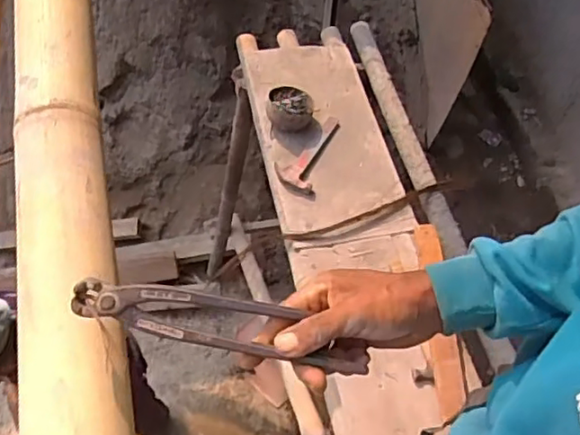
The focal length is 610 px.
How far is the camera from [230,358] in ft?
9.095

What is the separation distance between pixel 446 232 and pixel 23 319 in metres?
1.249

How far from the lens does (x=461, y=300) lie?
44.2 centimetres

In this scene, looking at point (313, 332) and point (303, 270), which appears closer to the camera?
point (313, 332)

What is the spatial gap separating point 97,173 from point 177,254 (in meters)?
2.401

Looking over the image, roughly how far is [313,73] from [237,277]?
4.481 feet

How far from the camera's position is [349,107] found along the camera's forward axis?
175.8cm

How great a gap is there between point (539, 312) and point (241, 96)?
1.599 metres

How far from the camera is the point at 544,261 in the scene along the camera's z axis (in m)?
0.433

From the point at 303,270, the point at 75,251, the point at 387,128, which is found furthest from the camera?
the point at 387,128

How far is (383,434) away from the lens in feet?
4.382

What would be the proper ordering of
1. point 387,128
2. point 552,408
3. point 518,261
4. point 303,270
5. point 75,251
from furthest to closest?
point 387,128, point 303,270, point 75,251, point 518,261, point 552,408

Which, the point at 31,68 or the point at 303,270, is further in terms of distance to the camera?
the point at 303,270

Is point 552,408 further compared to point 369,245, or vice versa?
point 369,245

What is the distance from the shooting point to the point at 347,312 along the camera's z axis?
433 mm

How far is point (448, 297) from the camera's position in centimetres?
44.4

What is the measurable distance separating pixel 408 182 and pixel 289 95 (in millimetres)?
412

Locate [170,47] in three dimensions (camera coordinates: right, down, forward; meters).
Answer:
(-0.563, -0.803, 2.818)

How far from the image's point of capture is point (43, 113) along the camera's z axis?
1.876 feet

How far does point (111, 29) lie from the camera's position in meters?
2.654

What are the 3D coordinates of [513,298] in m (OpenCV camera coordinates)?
(0.154, 0.055, 0.429)

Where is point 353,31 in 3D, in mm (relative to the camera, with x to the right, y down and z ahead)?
(209, -611, 1954)

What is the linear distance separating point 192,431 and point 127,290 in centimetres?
224.2
